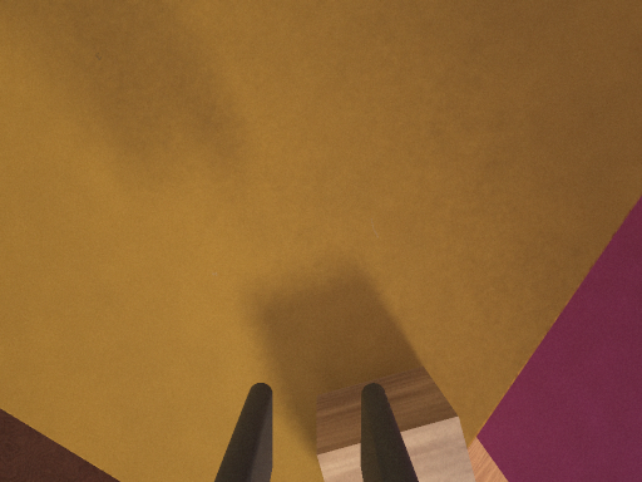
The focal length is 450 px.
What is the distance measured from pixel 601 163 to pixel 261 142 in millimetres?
140

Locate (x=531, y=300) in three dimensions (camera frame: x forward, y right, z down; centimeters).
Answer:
(18.7, 8.8, 2.5)

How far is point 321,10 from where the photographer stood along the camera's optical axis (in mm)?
179

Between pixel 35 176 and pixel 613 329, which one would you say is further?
pixel 613 329

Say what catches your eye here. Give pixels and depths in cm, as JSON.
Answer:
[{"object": "cube", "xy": [415, 421], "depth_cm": 14.6}]

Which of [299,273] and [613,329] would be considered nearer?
[299,273]

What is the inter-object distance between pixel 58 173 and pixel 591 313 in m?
0.657

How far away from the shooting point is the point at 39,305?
7.29 inches

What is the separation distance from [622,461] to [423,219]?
1.422ft

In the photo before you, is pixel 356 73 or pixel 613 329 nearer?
pixel 356 73

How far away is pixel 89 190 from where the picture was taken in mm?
183

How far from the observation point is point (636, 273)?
0.580 meters

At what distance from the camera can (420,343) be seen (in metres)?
0.188

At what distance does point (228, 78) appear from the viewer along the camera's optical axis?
7.10 inches

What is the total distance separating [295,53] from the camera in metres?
0.180

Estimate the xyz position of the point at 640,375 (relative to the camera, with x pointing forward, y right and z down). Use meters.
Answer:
(0.485, 0.347, 0.147)

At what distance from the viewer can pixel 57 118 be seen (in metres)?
0.181

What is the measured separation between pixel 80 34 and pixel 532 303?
0.215 m
